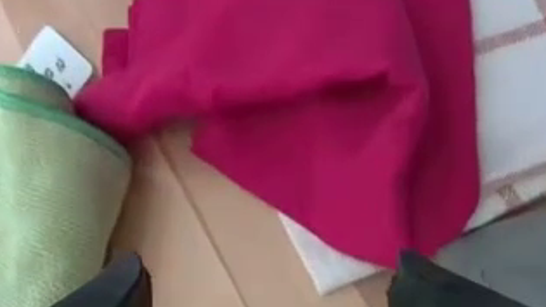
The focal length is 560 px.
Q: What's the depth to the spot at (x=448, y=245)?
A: roughly 0.228 metres
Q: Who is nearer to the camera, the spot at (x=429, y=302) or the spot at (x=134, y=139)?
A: the spot at (x=429, y=302)
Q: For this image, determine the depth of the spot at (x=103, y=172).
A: roughly 0.237 metres
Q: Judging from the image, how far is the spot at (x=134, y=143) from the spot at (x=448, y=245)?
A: roughly 0.155 metres
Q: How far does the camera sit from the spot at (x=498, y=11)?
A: roughly 0.255 metres
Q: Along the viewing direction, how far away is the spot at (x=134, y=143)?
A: roughly 0.280 metres
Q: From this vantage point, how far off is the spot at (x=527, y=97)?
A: roughly 0.236 metres
